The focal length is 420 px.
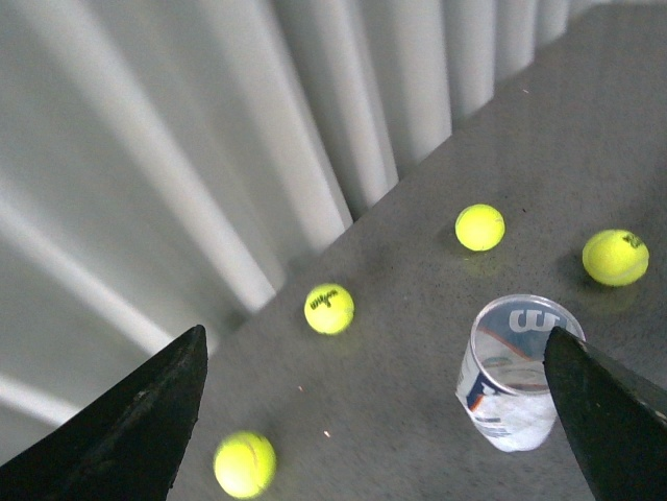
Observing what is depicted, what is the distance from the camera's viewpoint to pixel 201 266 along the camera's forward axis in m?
0.576

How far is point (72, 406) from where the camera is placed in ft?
1.737

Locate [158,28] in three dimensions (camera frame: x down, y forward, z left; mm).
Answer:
(-233, 422, 178)

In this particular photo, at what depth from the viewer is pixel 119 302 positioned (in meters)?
0.506

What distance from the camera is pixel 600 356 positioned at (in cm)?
8.8

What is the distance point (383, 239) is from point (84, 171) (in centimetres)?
44.0

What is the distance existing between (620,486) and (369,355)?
489 millimetres

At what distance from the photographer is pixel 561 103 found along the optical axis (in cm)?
77.8

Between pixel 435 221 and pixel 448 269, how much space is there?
10.8cm

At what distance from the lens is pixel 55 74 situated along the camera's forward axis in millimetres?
379

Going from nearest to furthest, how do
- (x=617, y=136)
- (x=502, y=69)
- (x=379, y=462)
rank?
(x=379, y=462) → (x=617, y=136) → (x=502, y=69)

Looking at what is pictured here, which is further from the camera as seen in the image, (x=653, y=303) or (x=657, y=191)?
(x=657, y=191)

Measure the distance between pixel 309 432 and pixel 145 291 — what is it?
0.903 ft

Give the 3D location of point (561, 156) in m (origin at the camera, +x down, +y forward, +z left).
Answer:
(-0.166, 0.682, -0.377)

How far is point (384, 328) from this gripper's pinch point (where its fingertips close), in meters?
0.488

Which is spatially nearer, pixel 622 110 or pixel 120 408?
pixel 120 408

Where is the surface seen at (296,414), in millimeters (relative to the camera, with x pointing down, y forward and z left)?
(203, 534, 47)

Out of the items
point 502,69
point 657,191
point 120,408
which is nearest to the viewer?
point 120,408

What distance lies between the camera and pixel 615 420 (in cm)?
7.8

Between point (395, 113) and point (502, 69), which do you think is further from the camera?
point (502, 69)

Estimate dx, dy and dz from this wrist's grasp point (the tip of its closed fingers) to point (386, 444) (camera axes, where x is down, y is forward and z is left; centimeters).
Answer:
(19.2, 37.1, -5.2)

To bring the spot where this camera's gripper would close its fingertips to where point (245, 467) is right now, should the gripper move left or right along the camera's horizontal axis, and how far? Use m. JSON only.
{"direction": "left", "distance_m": 0.104}

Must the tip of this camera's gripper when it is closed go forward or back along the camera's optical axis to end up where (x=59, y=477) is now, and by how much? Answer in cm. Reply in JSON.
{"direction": "back", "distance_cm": 4.4}

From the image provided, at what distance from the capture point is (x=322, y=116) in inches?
24.72

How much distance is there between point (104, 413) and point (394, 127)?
72.1 cm

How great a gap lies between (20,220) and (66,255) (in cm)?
5.7

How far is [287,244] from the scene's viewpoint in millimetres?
686
